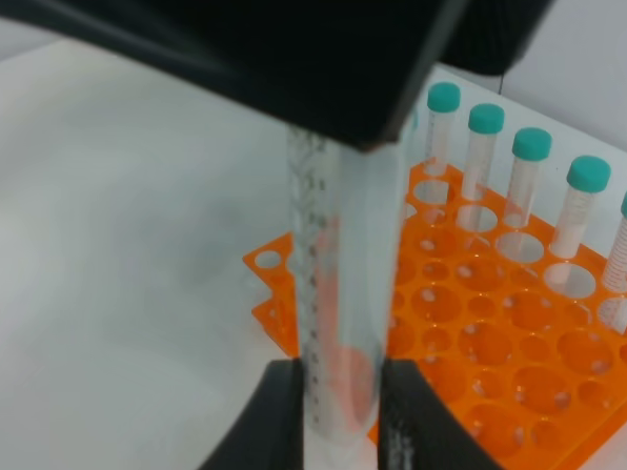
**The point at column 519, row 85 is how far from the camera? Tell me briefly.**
Depth: 627 millimeters.

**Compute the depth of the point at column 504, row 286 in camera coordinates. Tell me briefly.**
379 millimeters from the camera.

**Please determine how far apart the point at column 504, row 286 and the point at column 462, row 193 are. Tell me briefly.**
85 millimeters

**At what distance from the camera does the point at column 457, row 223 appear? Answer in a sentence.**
I'd estimate 429 millimeters.

